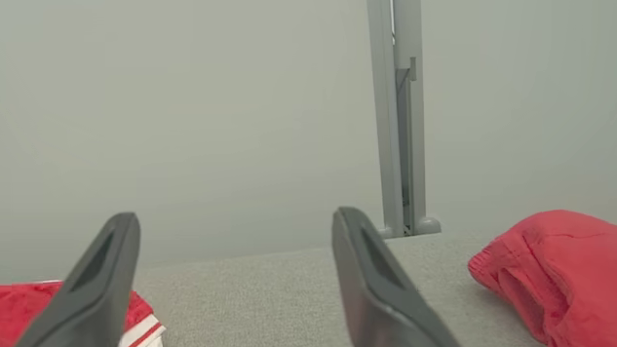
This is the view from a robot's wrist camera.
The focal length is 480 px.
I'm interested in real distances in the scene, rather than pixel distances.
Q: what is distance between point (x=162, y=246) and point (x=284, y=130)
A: Just about 0.279 m.
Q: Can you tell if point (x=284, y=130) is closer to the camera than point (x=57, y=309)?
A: no
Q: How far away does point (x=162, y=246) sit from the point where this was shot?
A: That's 0.767 m.
